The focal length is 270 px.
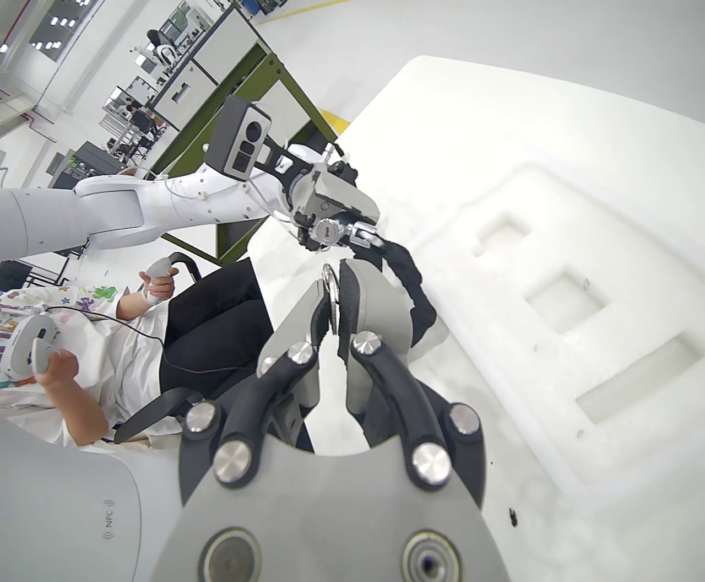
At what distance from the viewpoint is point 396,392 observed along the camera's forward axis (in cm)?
7.2

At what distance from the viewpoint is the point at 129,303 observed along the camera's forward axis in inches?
29.63

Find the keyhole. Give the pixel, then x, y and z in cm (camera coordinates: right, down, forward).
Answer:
(326, 231), at (-1.1, -4.5, 23.5)

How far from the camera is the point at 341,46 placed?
2659 millimetres

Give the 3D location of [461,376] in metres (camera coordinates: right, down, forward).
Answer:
(0.139, 0.106, 0.293)

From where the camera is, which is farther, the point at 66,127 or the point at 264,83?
the point at 66,127

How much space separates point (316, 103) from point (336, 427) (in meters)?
2.852

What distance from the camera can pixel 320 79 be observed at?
8.726ft

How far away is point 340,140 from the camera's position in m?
0.616

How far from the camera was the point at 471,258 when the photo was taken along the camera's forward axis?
0.984ft

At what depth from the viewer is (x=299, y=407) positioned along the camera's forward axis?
86mm

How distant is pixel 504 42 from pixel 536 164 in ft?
5.423

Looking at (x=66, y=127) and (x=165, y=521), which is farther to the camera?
(x=66, y=127)

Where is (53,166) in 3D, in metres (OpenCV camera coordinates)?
(-5.019, -2.074, 4.396)

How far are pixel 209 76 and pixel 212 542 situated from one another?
6.833 feet

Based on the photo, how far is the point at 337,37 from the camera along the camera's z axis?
9.355 feet

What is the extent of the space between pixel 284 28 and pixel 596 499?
6.478 metres

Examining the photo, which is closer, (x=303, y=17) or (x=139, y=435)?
(x=139, y=435)
